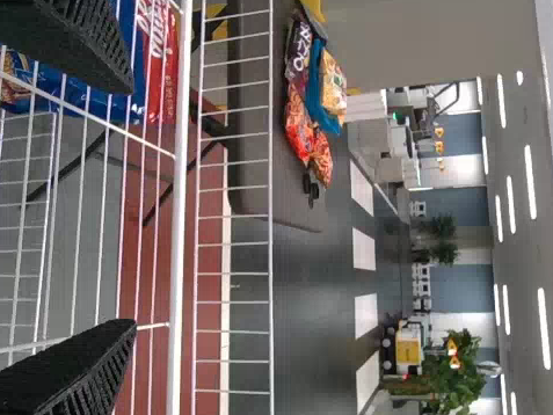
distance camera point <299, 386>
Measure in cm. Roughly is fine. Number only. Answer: 360
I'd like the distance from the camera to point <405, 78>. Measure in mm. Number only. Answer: 2083
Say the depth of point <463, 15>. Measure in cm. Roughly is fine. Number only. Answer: 159
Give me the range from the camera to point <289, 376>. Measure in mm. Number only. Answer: 3425
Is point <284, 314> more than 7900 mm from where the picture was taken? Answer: no
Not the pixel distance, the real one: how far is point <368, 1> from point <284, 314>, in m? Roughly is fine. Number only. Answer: 2.42
